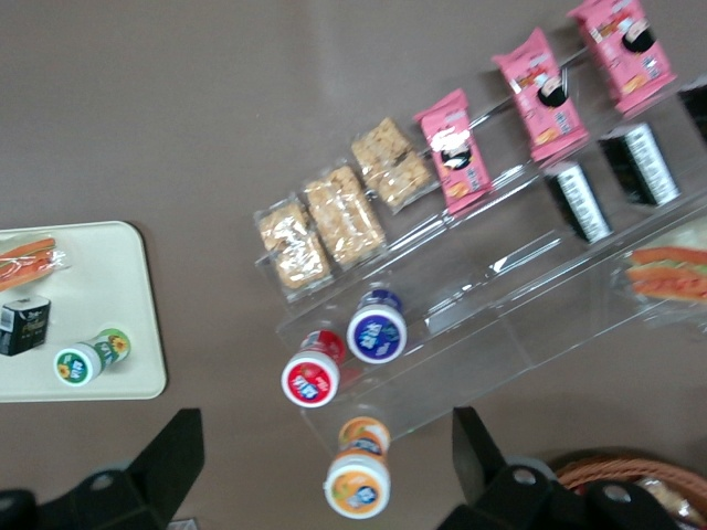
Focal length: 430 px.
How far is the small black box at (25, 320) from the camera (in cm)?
62.8
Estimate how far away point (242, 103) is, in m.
0.54
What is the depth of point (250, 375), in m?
0.61
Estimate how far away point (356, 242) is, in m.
0.51
